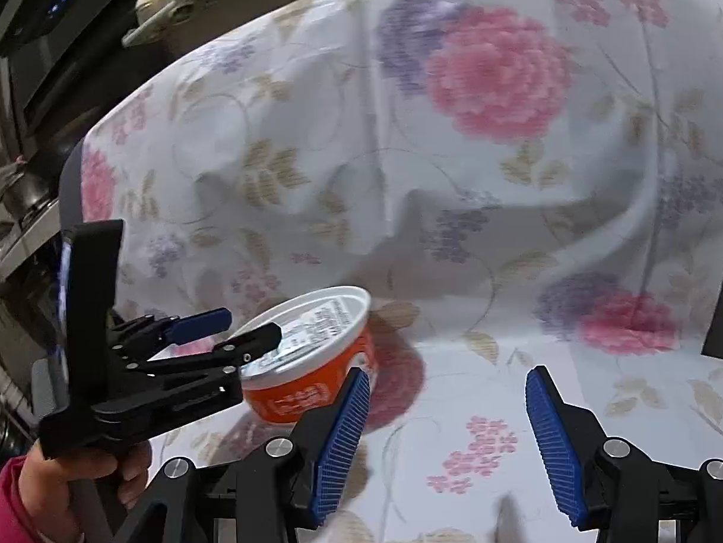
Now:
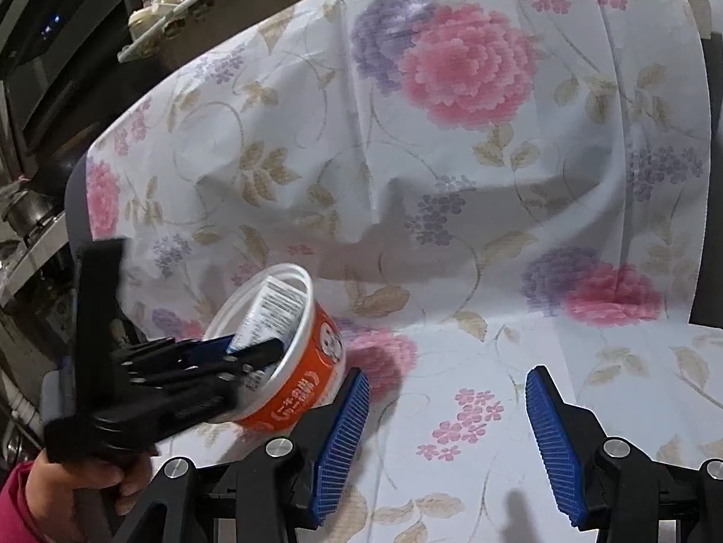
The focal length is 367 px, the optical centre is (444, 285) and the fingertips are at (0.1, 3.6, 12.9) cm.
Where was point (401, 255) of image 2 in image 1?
[413, 270]
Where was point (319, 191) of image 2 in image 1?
[329, 198]
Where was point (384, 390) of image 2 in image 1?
[392, 414]
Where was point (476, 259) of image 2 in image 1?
[493, 279]
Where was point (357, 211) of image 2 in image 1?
[370, 221]
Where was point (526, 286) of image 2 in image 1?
[541, 309]
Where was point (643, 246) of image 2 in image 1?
[665, 275]
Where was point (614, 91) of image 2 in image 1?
[651, 114]
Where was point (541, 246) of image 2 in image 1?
[562, 269]
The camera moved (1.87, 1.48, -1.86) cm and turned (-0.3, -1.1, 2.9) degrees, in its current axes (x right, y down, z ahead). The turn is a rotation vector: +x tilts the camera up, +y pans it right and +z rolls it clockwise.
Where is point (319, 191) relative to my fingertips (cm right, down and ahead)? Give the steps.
Same point in image 1: (329, 198)
Lens distortion: too large to triangulate
Estimated depth ≈ 30.0 cm
Right of the camera ≈ -11.0 cm
Down from the camera ≈ -8.2 cm
From the fingertips = (right, down, depth) − fingertips = (-11.0, -8.2, 30.0) − (0.1, 3.6, 12.9) = (-11.1, -11.8, 17.1) cm
Between the fingers? no
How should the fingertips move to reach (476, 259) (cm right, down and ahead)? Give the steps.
Same point in image 1: (493, 279)
Lens distortion: small
Corrected for the turn = (493, 279) rotated by (0.3, 1.1, -2.9) degrees = (500, 274)
Disparity in x = 500 − 476 = 24 px
Pixels from centre = 500 − 444 = 56 px
Depth = (focal length × move right − pixels from centre × move ahead) / disparity = (367 × 1.87 − 56 × (-1.86)) / 24 = (686.29 − (-104.16)) / 24 = 790.45 / 24 = 32.9 cm
Right of the camera = (x − centre x) × depth / focal length = (476 − 444) × 32.9 / 367 = 2.9 cm
Down from the camera = (y − centre y) × depth / focal length = (259 − 285) × 32.9 / 367 = -2.3 cm
From the fingertips = (right, down, depth) − fingertips = (2.9, -2.3, 32.9) − (0.1, 3.6, 12.9) = (2.8, -5.9, 20.0) cm
Between the fingers? no
